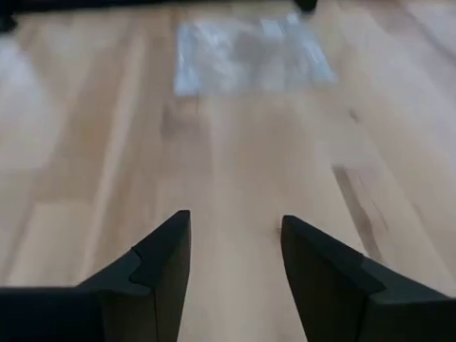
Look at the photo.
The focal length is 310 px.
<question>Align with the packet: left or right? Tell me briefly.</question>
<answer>right</answer>
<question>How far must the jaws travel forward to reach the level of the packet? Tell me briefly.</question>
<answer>0.287 m along the approach axis.</answer>
